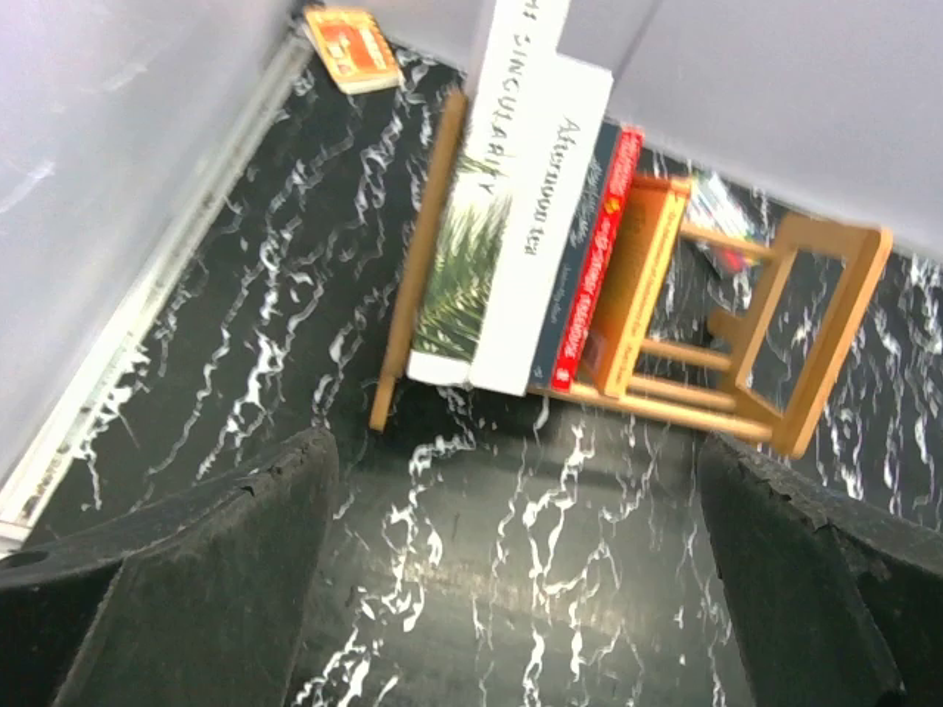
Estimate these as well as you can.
Distance of the red book @ (632, 136) from the lens? (in centimeters) Digits only. 44.0
Can you confirm the red book @ (632, 136) lies to the right of the end effector? yes
How far must I translate sideways so my jaws align with the orange book @ (657, 195)? (in centimeters) Digits only. Use signs: + is right. +10.2
Estimate how much forward motion is left before the fingertips draw level with the orange book @ (657, 195). (in centimeters) Digits only. 32.9
